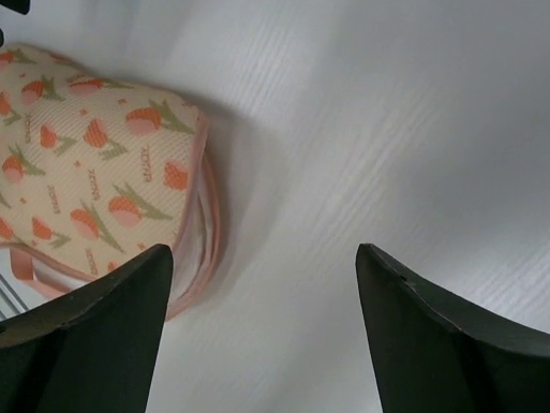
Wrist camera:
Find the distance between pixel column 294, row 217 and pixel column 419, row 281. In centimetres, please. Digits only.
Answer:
17.4
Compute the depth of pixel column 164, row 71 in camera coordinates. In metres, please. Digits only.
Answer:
0.310
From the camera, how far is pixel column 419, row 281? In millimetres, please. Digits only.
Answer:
109
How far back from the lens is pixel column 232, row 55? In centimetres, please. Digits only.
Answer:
27.9
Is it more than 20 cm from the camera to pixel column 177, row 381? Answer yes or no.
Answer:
Yes.
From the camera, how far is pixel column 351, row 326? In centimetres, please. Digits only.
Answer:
27.7
